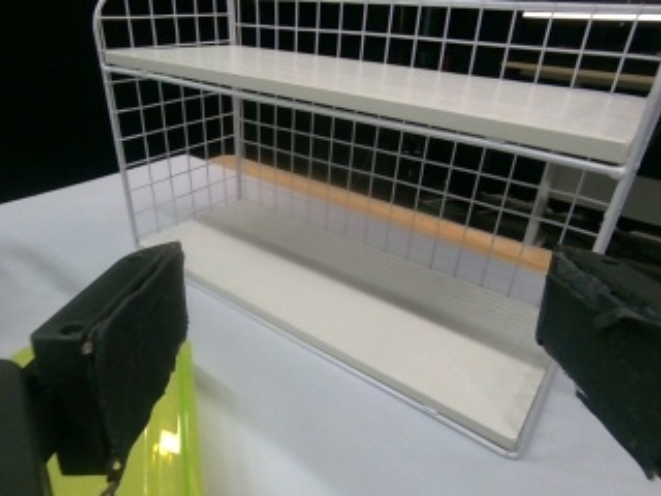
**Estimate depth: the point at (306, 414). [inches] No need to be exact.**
12 inches

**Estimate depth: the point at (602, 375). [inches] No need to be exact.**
3 inches

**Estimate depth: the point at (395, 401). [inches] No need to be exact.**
12 inches

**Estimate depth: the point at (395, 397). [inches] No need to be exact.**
13 inches

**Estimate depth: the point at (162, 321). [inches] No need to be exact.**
3 inches

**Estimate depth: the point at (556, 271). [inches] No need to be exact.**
4 inches

